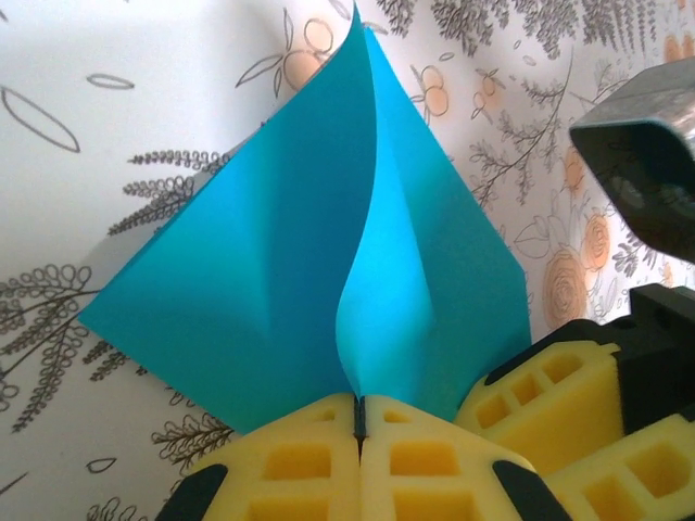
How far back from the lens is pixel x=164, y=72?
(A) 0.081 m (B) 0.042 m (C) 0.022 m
A
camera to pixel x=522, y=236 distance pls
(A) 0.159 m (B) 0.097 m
A
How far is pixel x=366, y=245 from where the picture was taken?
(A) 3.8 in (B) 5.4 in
A
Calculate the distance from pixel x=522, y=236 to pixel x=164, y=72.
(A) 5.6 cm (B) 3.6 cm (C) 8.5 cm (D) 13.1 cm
D
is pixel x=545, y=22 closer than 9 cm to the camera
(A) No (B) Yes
A
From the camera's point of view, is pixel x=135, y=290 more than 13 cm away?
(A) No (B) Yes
A
